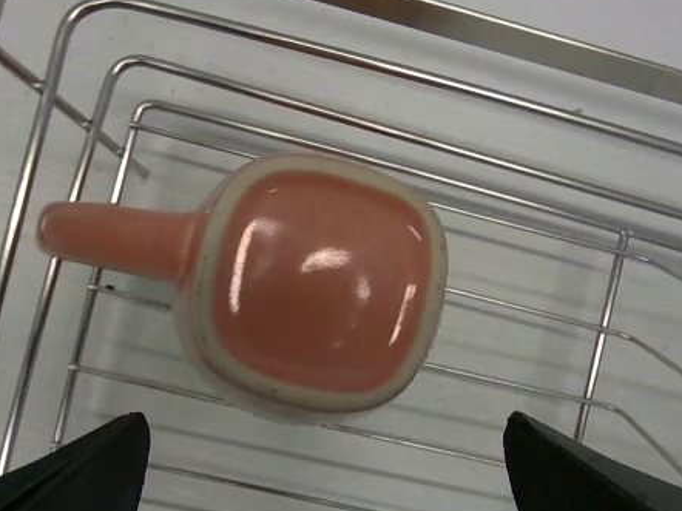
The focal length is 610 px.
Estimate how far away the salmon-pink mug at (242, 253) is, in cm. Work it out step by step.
Physical size: about 4.6 cm
Endpoints: (242, 167), (242, 395)
Size in the image = 395 - 167 = 228 px
Distance = focal length * physical size / size in the image = 610 * 4.6 / 228 = 12.3 cm
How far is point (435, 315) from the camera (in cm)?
12.4
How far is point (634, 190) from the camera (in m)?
0.26
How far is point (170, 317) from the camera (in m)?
0.24
